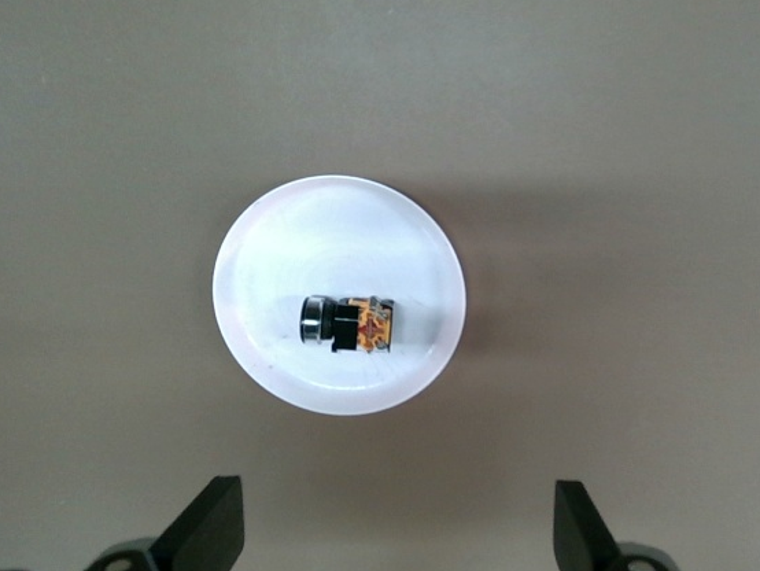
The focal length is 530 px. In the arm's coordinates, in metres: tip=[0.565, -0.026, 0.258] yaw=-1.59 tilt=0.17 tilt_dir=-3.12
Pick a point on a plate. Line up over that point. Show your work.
Plate: at (339, 236)
Where the gripper would land: (418, 286)
Offset right in the picture ≈ -0.057 m
Offset up in the picture ≈ 0.039 m
Picture right, in the arm's axes = (cos(yaw), sin(yaw)) = (cos(-1.59), sin(-1.59)) = (-0.019, -1.000)
Picture up, in the arm's axes = (-sin(yaw), cos(yaw)) = (1.000, -0.019)
Move = offset right * picture right + offset up * picture up = -0.057 * (-0.019, -1.000) + 0.039 * (1.000, -0.019) = (0.040, 0.056) m
New position = tip + move = (0.565, -0.026) + (0.040, 0.056) = (0.605, 0.030) m
Length of the move = sqrt(0.040^2 + 0.056^2) = 0.069 m
Lined up to begin with (within 0.02 m)? 0.069 >= 0.02, so no
